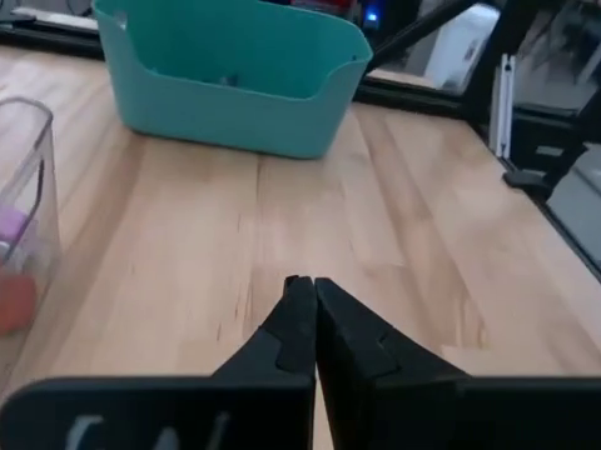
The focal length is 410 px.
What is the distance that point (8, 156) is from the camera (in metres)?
0.356

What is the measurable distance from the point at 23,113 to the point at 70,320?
288mm

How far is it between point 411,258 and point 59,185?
1.046 feet

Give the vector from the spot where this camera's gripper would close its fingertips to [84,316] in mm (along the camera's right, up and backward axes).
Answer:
(-144, -39, -144)

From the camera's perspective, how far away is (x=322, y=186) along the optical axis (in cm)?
43.0

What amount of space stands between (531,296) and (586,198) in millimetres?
2573

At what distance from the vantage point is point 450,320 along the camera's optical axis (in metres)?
0.325

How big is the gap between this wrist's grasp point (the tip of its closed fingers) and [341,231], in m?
0.271

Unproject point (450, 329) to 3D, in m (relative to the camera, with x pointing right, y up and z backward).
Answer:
(0.115, -0.081, -0.317)

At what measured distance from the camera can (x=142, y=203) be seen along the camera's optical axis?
348mm

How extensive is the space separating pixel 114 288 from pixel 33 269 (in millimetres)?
52

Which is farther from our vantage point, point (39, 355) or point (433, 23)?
point (433, 23)

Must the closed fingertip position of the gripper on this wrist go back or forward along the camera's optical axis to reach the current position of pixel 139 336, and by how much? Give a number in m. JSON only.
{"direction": "forward", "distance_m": 0.142}

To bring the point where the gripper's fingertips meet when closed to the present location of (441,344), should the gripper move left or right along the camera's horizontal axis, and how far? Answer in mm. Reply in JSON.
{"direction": "right", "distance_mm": 100}

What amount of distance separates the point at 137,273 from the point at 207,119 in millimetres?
191

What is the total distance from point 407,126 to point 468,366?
398mm

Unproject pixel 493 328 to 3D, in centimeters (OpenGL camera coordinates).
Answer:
(15.4, -8.3, -33.0)

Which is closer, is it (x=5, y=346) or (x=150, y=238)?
(x=5, y=346)

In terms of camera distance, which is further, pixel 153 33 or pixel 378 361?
pixel 153 33

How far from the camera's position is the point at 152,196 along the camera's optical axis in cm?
35.9

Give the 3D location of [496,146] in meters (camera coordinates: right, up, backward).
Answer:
(0.281, 0.113, -0.597)

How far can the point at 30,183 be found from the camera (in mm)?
210

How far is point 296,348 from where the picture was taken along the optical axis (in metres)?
0.067

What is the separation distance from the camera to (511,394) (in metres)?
0.035

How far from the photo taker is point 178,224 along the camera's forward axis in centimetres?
33.9

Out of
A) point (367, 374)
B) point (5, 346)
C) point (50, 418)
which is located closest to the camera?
point (50, 418)

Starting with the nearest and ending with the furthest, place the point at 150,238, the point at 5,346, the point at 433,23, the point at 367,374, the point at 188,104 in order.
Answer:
the point at 367,374, the point at 5,346, the point at 150,238, the point at 188,104, the point at 433,23
